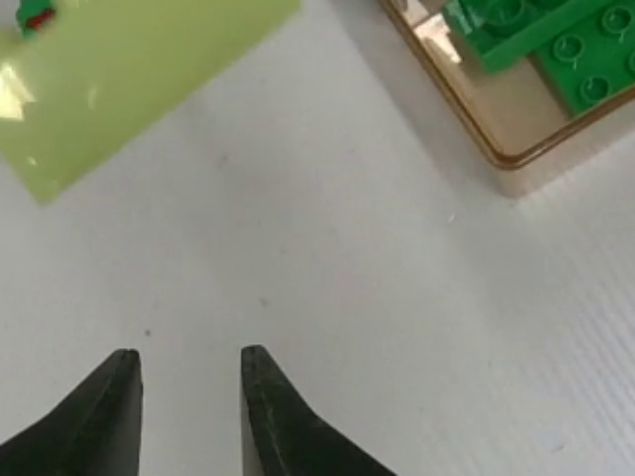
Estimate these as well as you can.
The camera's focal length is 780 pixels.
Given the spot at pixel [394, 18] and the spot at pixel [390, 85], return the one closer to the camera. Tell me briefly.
I'd say the spot at pixel [394, 18].
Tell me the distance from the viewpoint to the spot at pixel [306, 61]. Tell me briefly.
It's about 30 centimetres away.
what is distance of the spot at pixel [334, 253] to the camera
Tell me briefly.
The camera is 28 centimetres from the spot at pixel [334, 253].
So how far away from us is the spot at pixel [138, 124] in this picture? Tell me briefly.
I'd estimate 11 centimetres.
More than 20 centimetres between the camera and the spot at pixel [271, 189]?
Yes
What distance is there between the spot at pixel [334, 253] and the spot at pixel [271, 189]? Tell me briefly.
Best guess: 3 centimetres.
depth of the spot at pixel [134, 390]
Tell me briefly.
That's 14 centimetres.
